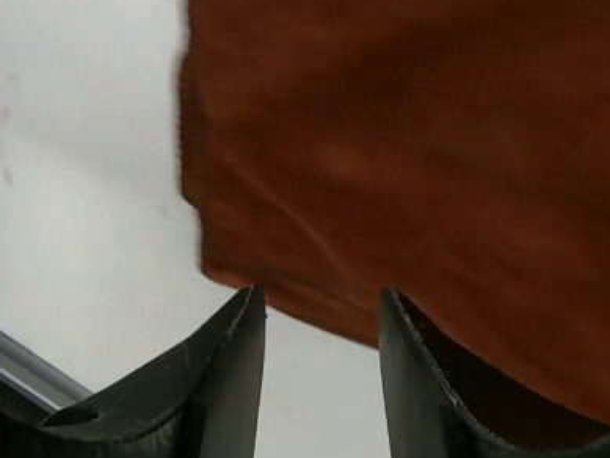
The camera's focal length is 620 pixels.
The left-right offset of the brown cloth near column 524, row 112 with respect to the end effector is 58 millimetres to the right.
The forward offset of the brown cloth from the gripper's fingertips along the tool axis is 55 millimetres.
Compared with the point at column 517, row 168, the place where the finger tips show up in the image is lower.
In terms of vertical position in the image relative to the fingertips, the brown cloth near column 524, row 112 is further up.
